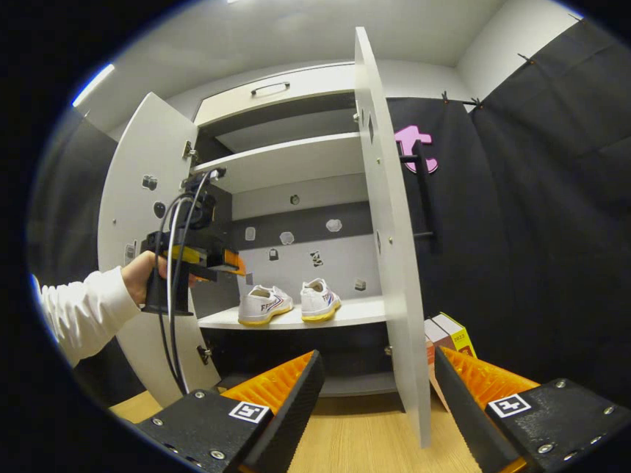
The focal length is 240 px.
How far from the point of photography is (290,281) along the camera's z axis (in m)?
0.83

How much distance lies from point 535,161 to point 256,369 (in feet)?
4.40

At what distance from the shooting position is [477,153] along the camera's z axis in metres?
0.86

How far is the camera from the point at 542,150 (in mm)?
548

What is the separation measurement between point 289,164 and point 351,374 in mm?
695

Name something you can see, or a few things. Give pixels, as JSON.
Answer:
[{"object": "white sleeve", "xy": [86, 316]}]

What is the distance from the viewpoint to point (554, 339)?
1.530 feet

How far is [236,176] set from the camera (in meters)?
0.73

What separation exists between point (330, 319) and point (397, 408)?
34.8 cm

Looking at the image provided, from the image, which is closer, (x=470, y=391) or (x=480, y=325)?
(x=470, y=391)

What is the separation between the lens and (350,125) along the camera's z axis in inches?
30.29

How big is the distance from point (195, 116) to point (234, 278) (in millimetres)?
677

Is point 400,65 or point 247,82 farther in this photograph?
point 400,65

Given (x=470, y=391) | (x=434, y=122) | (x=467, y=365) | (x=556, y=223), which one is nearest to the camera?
(x=470, y=391)

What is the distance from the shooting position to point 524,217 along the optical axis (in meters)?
0.70

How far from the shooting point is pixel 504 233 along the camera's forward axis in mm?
795

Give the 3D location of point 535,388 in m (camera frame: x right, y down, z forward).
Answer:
(0.086, 0.076, 0.044)

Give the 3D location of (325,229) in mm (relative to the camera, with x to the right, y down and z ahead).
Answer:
(33, -28, 829)
